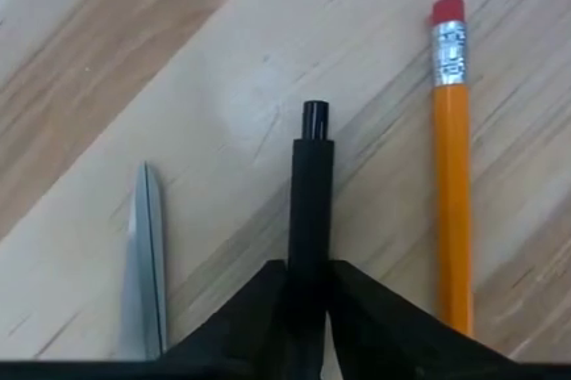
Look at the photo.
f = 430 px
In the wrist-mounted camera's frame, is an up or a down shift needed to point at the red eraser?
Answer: I'd say up.
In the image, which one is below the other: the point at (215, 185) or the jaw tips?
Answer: The jaw tips appear below the point at (215, 185) in the image.
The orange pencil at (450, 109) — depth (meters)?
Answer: The camera is 0.095 m from the orange pencil.
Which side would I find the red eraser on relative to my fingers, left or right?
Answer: Going by the photo, right.
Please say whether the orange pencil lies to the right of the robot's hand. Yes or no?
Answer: Yes.
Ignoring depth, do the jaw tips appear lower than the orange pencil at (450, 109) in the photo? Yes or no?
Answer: Yes.
